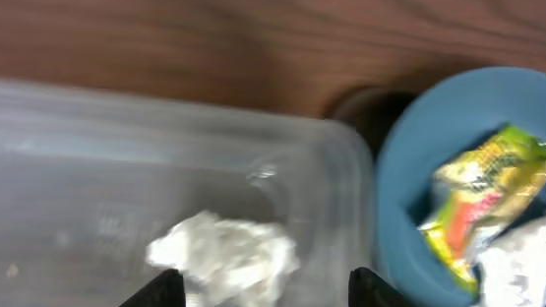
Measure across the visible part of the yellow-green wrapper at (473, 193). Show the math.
Physical size ≈ 6.3 cm
Edges: (437, 169), (513, 220)
Size in pixels = √((513 − 437)² + (220 − 169)²) = 92 px
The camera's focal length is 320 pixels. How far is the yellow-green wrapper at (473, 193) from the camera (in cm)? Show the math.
Distance from the camera = focal length × physical size ÷ size in pixels = 320 × 6.3 ÷ 92 = 21.9 cm
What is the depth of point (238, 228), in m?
0.180
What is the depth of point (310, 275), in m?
0.220
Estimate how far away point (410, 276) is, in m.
0.228
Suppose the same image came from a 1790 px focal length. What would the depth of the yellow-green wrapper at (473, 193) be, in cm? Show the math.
Distance from the camera = focal length × physical size ÷ size in pixels = 1790 × 6.3 ÷ 92 = 122.6 cm
